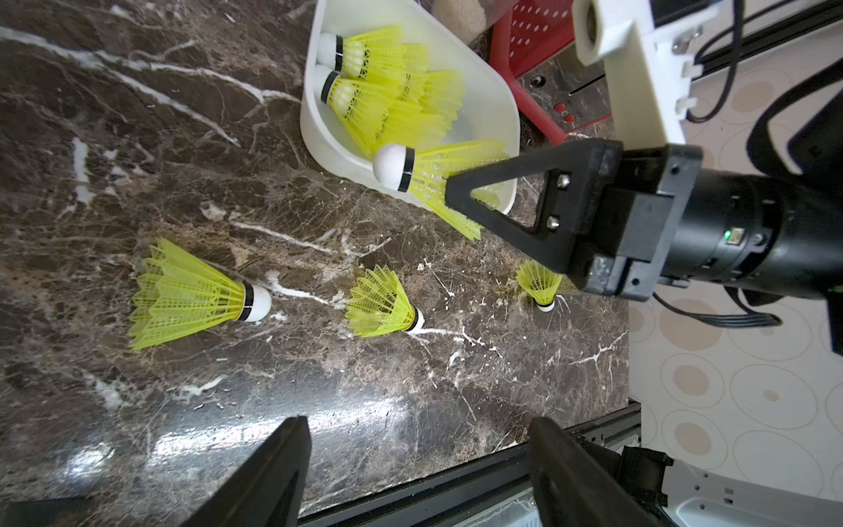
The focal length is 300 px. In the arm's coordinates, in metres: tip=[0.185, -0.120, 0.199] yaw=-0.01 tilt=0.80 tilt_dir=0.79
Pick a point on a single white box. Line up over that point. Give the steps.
Single white box: pixel (314, 142)
Spot straight below the gripper: (284, 341)
Gap right in the image: about 0.010 m
Gap up in the image: about 0.152 m
Image right, in the arm's axes = (cos(yaw), sin(yaw)) = (cos(-0.01), sin(-0.01)) = (1.000, -0.010)
Image up, in the arm's axes = (-sin(yaw), cos(yaw)) = (0.010, 1.000)
Move = gap right * image right + gap up * image up = 0.010 * (1.000, -0.010) + 0.152 * (0.010, 1.000) = (0.012, 0.152) m
New position = tip + move = (0.185, -0.120) + (0.012, 0.152) = (0.197, 0.032) m
Length of the move = sqrt(0.012^2 + 0.152^2) = 0.152 m
Lined up before moving (within 0.02 m)? 0.152 >= 0.02, so no
